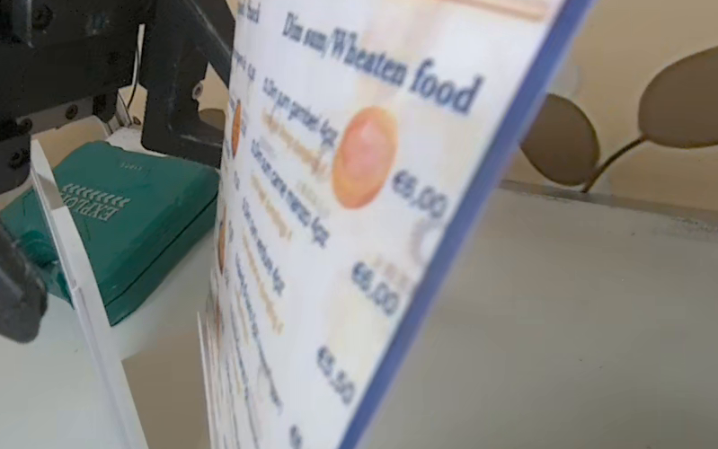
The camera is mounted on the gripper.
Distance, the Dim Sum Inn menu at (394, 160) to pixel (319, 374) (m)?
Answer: 0.026 meters
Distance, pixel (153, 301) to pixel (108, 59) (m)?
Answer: 0.396 meters
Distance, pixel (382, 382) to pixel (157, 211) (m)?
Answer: 0.558 meters
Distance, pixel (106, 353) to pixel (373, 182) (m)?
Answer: 0.251 meters
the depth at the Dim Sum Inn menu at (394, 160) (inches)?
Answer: 2.6 inches
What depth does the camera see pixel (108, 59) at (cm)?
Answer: 20.4 centimeters
